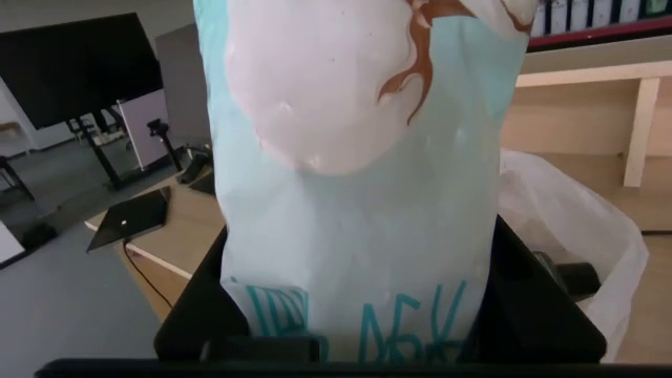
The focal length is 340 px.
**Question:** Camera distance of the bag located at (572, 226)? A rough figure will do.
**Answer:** It's roughly 347 millimetres from the lens.

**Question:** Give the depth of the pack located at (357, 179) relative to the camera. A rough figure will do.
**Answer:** Roughly 61 millimetres from the viewpoint.

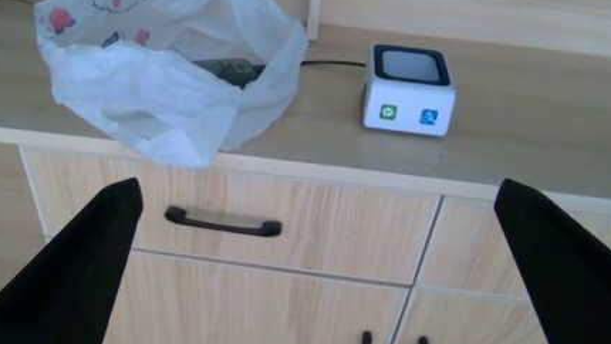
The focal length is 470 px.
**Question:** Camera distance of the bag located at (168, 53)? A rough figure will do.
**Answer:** It's roughly 428 millimetres from the lens.

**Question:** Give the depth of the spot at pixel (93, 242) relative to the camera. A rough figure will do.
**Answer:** Roughly 97 millimetres from the viewpoint.

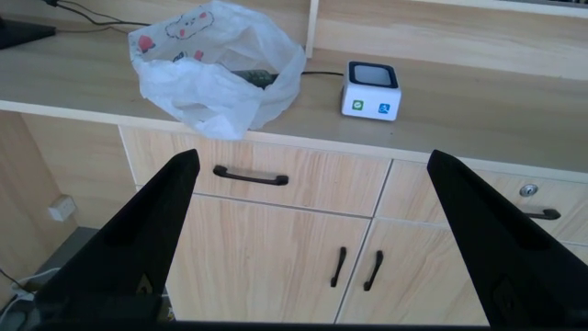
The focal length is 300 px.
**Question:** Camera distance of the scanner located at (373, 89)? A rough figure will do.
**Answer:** It's roughly 494 millimetres from the lens.

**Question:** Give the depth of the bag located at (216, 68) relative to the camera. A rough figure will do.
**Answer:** Roughly 416 millimetres from the viewpoint.

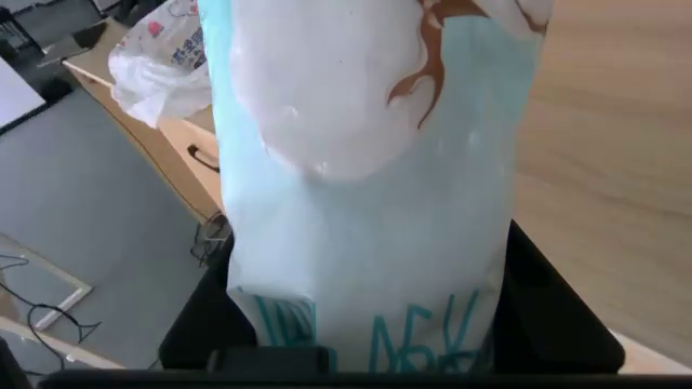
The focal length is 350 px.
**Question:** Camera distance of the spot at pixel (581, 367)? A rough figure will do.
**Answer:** It's roughly 62 millimetres from the lens.

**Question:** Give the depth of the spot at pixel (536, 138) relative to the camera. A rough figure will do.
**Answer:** Roughly 336 millimetres from the viewpoint.

